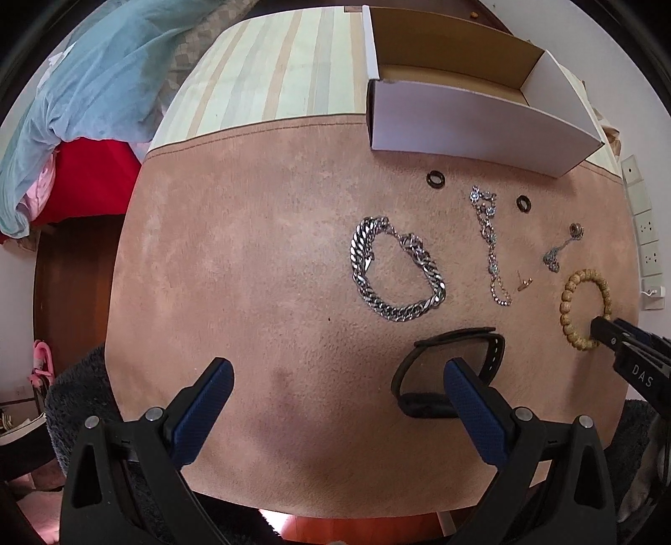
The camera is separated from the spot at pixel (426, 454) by 143 mm.
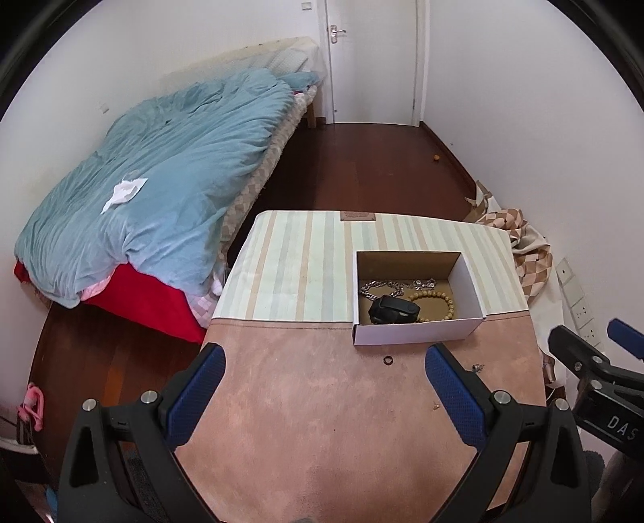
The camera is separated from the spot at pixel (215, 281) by 482 mm.
